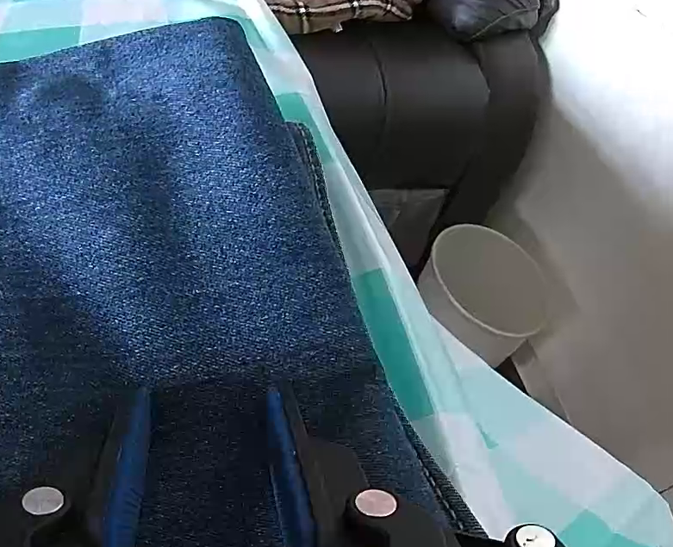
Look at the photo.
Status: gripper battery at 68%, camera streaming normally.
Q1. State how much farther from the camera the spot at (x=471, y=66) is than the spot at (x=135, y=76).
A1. 22.9 inches

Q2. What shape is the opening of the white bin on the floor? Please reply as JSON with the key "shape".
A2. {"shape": "round"}

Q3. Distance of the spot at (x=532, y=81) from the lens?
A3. 30.6 inches

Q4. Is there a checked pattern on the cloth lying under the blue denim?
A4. Yes, the cloth under the denim has a checked pattern.

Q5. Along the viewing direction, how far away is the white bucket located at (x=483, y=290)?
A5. 35.3 inches

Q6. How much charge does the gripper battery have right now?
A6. 68%

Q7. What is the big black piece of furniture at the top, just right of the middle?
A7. It looks like a black leather sofa.

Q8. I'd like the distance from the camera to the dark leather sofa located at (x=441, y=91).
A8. 27.9 inches

